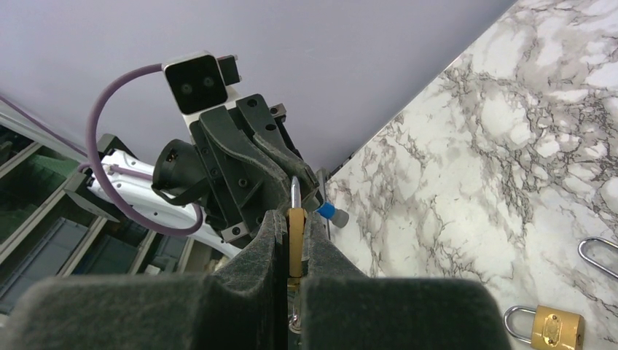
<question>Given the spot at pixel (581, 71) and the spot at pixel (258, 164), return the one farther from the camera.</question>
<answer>spot at pixel (581, 71)</answer>
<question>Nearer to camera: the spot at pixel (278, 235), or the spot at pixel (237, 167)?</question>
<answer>spot at pixel (278, 235)</answer>
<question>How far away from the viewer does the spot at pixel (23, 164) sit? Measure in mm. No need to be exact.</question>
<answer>2082</answer>
